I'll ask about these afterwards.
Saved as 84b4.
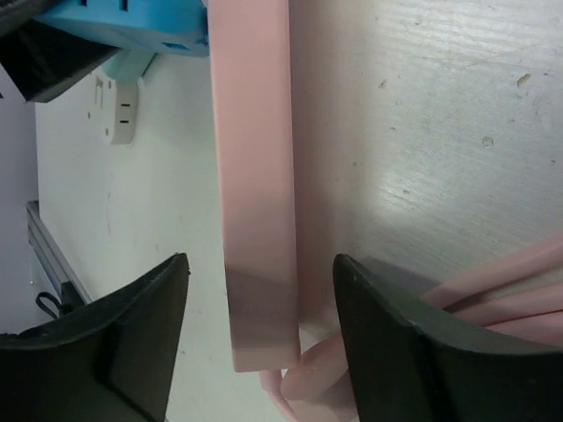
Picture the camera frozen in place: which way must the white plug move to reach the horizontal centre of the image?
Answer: Right.
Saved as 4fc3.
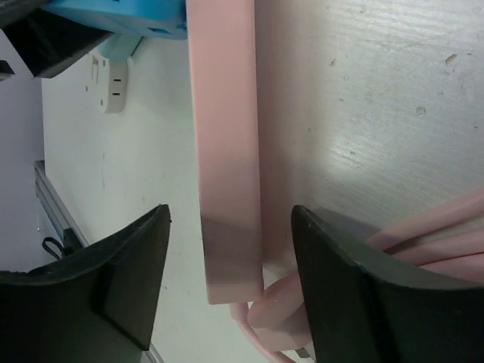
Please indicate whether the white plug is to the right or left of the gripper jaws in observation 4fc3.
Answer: Left.
